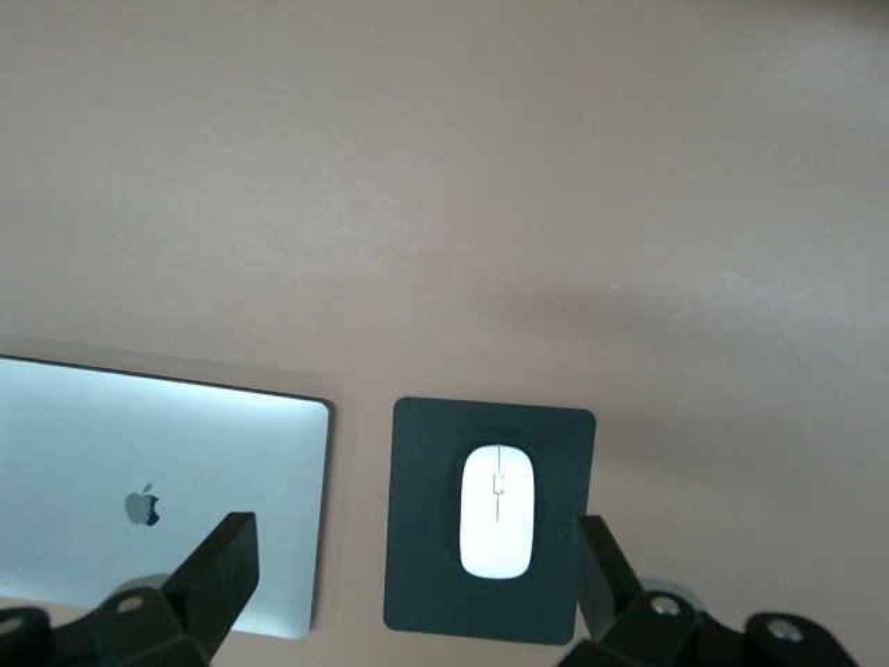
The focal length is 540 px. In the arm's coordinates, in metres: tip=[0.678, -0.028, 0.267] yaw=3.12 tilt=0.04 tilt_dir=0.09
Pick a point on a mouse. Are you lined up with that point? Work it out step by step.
Mouse: pixel (497, 471)
Where the gripper would land: (449, 385)
Offset right in the image ≈ 0.038 m
Offset up in the image ≈ -0.067 m
Image right, in the arm's axes = (cos(yaw), sin(yaw)) = (cos(3.12), sin(3.12)) = (-1.000, 0.022)
Image up, in the arm's axes = (-sin(yaw), cos(yaw)) = (-0.022, -1.000)
Move = offset right × image right + offset up × image up = 0.038 × (-1.000, 0.022) + (-0.067) × (-0.022, -1.000) = (-0.037, 0.068) m
New position = tip + move = (0.678, -0.028) + (-0.037, 0.068) = (0.641, 0.040) m
Distance to move = √((-0.037)² + 0.068²) = 0.077 m
Lined up (within 0.02 m)? 0.077 ≥ 0.02, so no
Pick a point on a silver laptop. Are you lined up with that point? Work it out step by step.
Silver laptop: pixel (125, 466)
Where the gripper would land: (449, 385)
Offset right in the image ≈ -0.273 m
Offset up in the image ≈ -0.066 m
Image right, in the arm's axes = (cos(yaw), sin(yaw)) = (cos(3.12), sin(3.12)) = (-1.000, 0.022)
Image up, in the arm's axes = (-sin(yaw), cos(yaw)) = (-0.022, -1.000)
Move = offset right × image right + offset up × image up = -0.273 × (-1.000, 0.022) + (-0.066) × (-0.022, -1.000) = (0.274, 0.060) m
New position = tip + move = (0.678, -0.028) + (0.274, 0.060) = (0.952, 0.032) m
Distance to move = √(0.274² + 0.060²) = 0.280 m
Lined up (within 0.02 m)? 0.280 ≥ 0.02, so no
